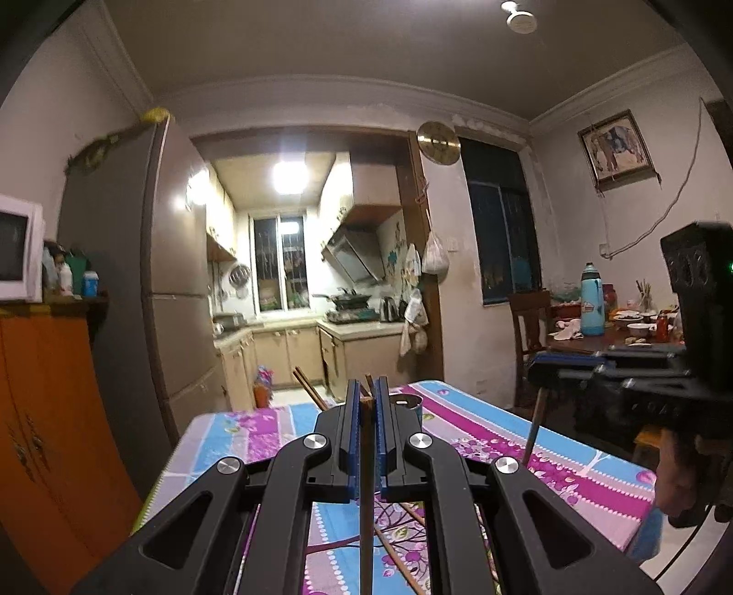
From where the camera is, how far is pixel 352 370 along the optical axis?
186.1 centimetres

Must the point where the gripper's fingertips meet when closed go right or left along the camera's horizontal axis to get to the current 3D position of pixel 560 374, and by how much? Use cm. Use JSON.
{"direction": "right", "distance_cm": 11.5}

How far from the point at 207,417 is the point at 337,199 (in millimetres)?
2105

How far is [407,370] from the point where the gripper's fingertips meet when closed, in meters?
1.915

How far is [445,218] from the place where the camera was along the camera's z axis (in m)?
1.723

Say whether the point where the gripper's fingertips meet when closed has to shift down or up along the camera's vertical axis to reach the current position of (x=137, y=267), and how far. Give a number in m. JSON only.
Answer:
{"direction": "up", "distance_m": 0.182}

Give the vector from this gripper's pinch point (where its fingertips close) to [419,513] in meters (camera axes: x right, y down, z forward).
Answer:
(0.076, 0.247, 0.185)

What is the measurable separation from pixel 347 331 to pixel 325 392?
136.1cm

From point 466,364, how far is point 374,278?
3.835 ft

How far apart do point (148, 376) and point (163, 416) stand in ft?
0.468

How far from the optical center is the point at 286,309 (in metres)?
3.705

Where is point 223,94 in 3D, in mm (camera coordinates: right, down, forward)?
(-940, -1440, 1277)

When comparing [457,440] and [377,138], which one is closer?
[457,440]

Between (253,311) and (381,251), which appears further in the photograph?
(253,311)

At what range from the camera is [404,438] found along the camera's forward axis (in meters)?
0.085

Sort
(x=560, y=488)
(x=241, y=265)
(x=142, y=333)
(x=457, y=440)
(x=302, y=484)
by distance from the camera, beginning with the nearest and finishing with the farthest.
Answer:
(x=302, y=484), (x=560, y=488), (x=457, y=440), (x=142, y=333), (x=241, y=265)

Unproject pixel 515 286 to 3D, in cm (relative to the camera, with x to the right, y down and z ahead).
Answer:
(121.7, -20.3, 205.5)

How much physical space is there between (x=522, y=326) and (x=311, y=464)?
2.225m

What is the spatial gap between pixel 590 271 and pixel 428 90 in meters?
1.692

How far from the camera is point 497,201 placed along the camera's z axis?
6.456 ft

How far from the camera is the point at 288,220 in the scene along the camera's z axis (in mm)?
3678

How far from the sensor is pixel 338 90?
1474mm

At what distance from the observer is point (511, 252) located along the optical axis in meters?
2.022

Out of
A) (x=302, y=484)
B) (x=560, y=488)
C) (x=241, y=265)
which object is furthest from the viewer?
(x=241, y=265)

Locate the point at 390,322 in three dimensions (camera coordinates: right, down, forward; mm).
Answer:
(197, 86, 2256)

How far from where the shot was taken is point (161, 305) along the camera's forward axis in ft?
2.533

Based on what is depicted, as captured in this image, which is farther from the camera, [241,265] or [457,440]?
[241,265]
